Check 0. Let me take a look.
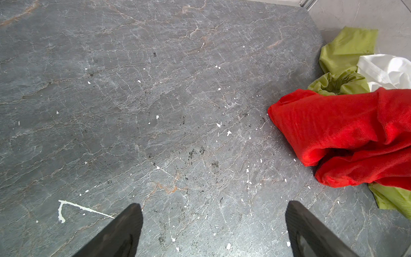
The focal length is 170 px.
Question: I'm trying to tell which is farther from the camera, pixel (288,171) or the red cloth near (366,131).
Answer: pixel (288,171)

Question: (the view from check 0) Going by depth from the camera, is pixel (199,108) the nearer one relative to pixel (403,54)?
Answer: yes

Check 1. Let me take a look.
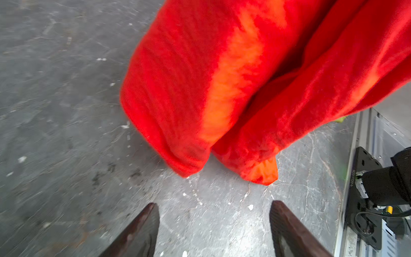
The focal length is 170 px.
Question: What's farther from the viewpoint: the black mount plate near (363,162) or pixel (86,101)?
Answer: black mount plate near (363,162)

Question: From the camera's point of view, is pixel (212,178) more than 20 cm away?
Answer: yes

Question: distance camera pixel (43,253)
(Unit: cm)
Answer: 19.0

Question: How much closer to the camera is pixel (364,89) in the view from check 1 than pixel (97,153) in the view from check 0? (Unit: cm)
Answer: 16.8

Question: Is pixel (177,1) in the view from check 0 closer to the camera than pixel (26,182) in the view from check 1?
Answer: no

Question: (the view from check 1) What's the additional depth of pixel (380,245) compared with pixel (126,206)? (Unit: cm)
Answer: 7.8

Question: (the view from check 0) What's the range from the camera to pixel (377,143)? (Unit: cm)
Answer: 23.1

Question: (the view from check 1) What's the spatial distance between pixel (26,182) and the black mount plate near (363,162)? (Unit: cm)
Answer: 60.1

